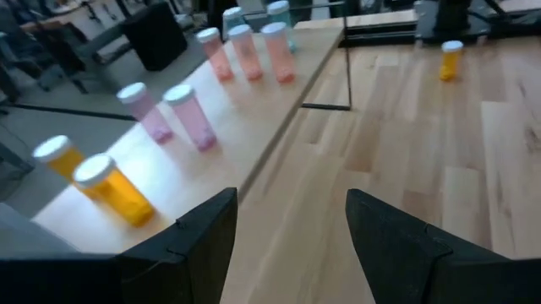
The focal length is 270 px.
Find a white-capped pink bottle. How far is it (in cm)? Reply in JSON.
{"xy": [239, 33], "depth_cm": 31.6}
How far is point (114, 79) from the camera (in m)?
3.245
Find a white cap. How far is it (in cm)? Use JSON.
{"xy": [53, 148], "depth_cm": 22.5}
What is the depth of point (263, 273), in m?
0.320
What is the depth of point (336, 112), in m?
0.489
